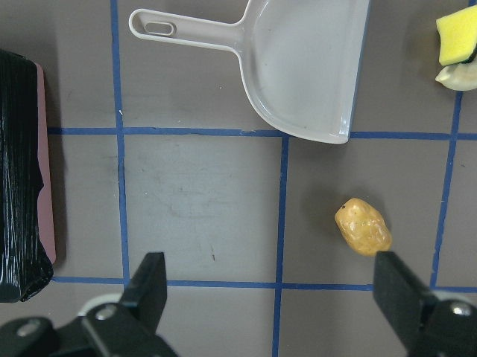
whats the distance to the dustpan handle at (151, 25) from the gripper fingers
The gap from the gripper tips to the dustpan handle at (151, 25) is around 13 in.
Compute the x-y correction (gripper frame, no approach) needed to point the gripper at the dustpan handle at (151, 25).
To center the dustpan handle at (151, 25) on the tool axis, the gripper moves 5 in to the left and 6 in up.
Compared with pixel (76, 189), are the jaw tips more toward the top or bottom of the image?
The jaw tips are nearer the bottom of the image than pixel (76, 189).
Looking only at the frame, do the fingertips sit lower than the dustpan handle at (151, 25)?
Yes.
